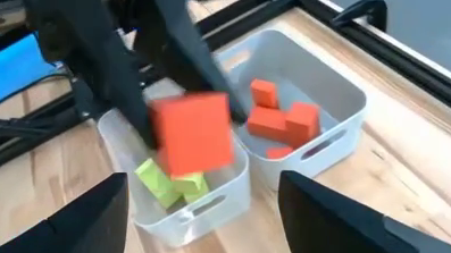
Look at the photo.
The real width of the red block at x=192, y=127 is roughly 33 mm.
The photo places the red block at x=192, y=127 at a depth of 159 mm.
In camera coordinates, the green block at x=151, y=179 has a depth of 487 mm.
